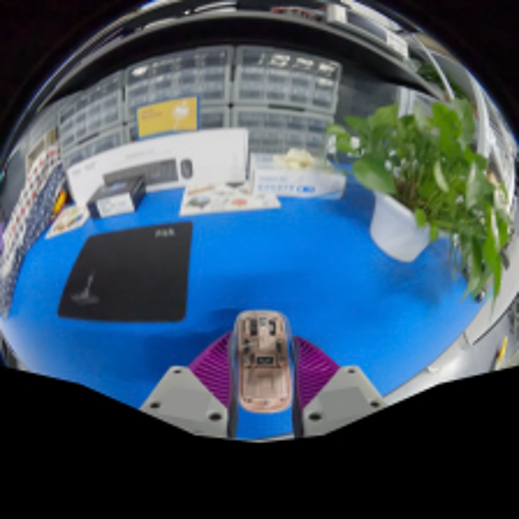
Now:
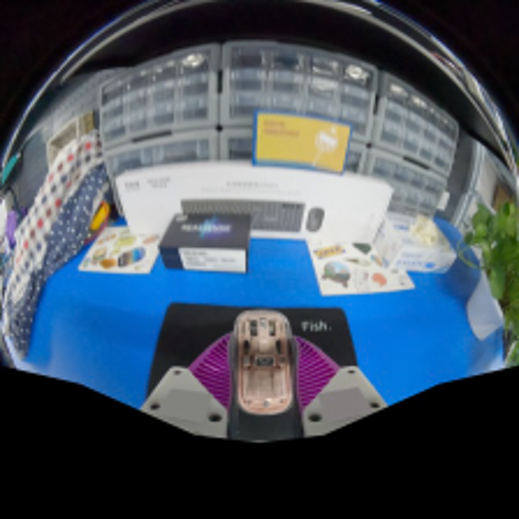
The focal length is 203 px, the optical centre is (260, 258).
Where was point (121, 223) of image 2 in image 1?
[73, 204]
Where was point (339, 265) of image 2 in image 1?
[204, 196]
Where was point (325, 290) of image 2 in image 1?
[183, 212]
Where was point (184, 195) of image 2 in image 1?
[103, 171]
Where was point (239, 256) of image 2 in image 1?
[126, 198]
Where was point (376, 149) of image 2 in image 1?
[237, 106]
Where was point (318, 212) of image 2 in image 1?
[187, 162]
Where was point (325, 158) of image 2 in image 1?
[182, 123]
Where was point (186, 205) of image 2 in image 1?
[106, 177]
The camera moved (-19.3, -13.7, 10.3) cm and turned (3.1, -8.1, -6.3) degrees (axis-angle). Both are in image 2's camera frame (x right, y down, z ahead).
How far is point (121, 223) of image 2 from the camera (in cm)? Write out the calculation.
In image 1: (73, 204)
Lens distortion: too large to triangulate
Depth ≈ 43.0 cm
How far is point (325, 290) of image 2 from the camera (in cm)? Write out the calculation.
In image 1: (183, 212)
Lens distortion: too large to triangulate
Depth ≈ 30.8 cm
